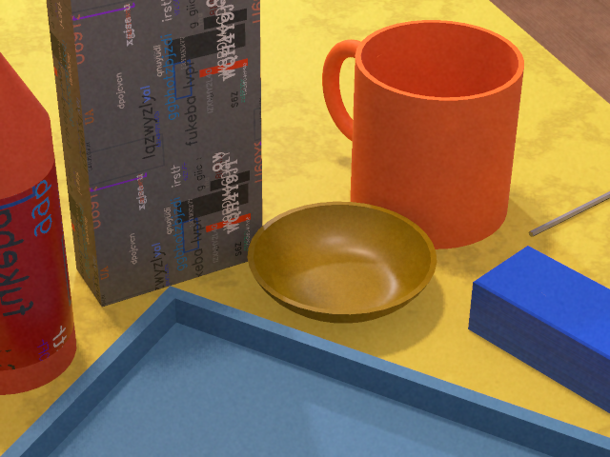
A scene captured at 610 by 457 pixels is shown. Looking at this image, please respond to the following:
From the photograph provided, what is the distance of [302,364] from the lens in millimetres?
636

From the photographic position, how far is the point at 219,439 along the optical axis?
59.7 centimetres

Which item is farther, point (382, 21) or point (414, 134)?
point (382, 21)

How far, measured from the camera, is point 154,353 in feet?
2.113

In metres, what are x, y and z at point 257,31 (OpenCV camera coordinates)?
(-0.022, -0.093, 0.634)

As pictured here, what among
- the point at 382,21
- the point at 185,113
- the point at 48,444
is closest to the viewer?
the point at 48,444

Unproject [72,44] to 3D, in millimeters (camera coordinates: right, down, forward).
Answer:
(-103, -81, 593)

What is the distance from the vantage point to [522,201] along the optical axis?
0.758 meters

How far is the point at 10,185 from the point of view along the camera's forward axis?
0.562 metres

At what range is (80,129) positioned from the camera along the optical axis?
62.0 cm

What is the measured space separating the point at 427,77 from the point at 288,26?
201 mm

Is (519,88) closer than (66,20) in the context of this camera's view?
No

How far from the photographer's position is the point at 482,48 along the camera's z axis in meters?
0.734

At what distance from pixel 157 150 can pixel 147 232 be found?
0.046 meters

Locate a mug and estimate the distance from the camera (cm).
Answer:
(429,137), 68.0 cm

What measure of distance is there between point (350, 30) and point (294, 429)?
1.303ft

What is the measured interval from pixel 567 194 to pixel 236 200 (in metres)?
0.201

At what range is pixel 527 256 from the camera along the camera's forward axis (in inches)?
26.08
